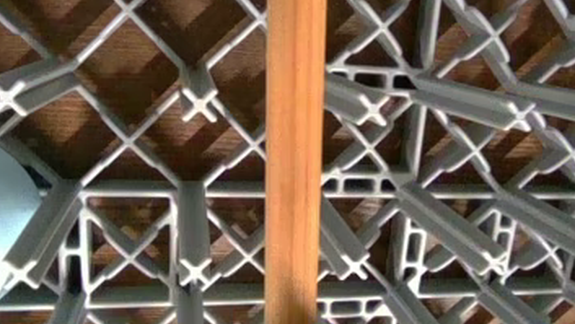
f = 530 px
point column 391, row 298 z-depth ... 27 cm
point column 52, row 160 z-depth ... 24 cm
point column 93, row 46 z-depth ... 22 cm
